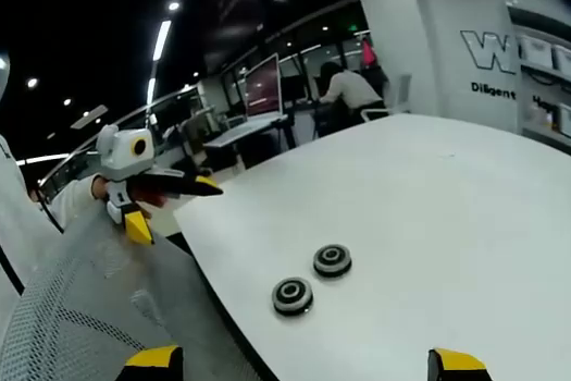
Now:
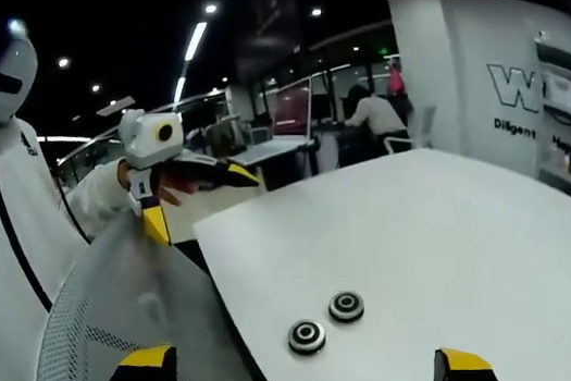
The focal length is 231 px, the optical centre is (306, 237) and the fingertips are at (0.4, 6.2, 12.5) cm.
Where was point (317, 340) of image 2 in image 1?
[302, 298]
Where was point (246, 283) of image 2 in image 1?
[228, 256]
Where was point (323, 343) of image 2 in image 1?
[310, 301]
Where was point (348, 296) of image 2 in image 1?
[333, 249]
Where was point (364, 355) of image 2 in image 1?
[356, 309]
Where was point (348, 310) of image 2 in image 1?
[334, 263]
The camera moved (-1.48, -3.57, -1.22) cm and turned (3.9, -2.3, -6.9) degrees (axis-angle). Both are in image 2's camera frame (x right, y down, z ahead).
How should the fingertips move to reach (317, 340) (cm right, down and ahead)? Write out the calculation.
Match in image 1: (302, 298)
Lens distortion: too large to triangulate
Estimated depth ≈ 23.3 cm
Right of the camera ≈ 1.2 cm
Down from the camera ≈ 11.2 cm
From the fingertips = (right, down, depth) − fingertips = (1.2, 11.2, 23.3) − (0.4, 6.2, 12.5) = (0.8, 5.0, 10.8) cm
Between the fingers? no
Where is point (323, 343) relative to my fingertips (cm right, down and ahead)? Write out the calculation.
Match in image 1: (310, 301)
Lens distortion: too large to triangulate
Estimated depth ≈ 23.9 cm
Right of the camera ≈ 1.9 cm
Down from the camera ≈ 11.9 cm
From the fingertips = (right, down, depth) − fingertips = (1.9, 11.9, 23.9) − (0.4, 6.2, 12.5) = (1.5, 5.7, 11.4) cm
Between the fingers? no
